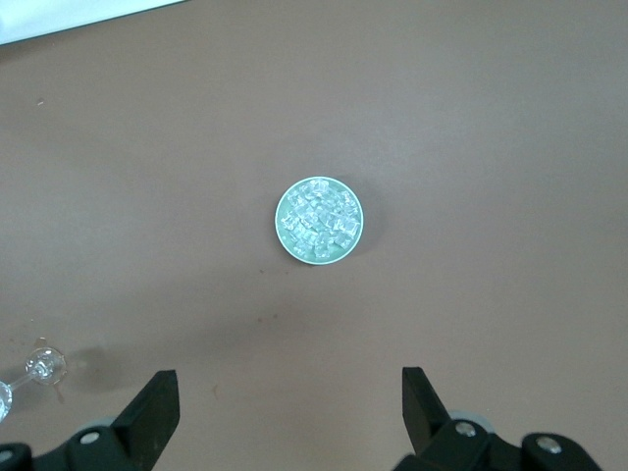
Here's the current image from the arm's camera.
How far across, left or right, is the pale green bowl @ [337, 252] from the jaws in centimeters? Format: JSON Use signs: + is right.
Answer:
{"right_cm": 4.7}
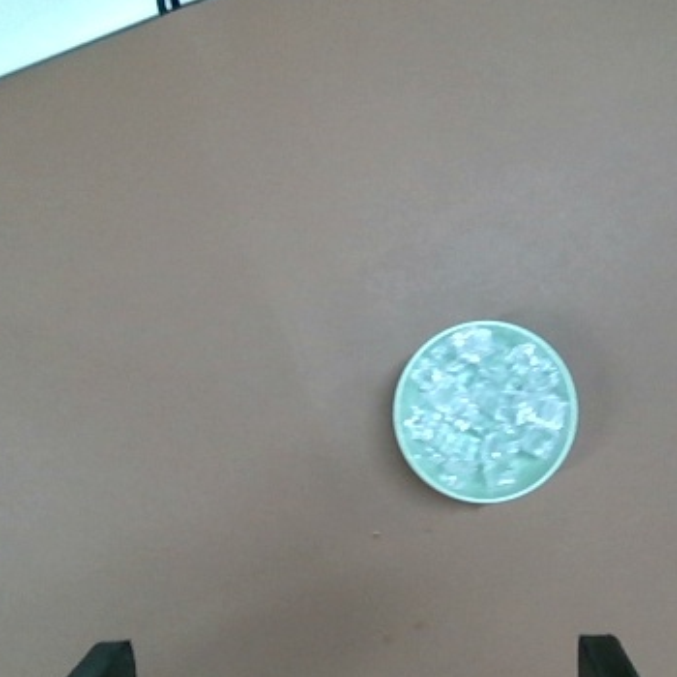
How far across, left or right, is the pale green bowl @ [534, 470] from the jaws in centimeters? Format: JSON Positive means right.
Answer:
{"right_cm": 10.9}
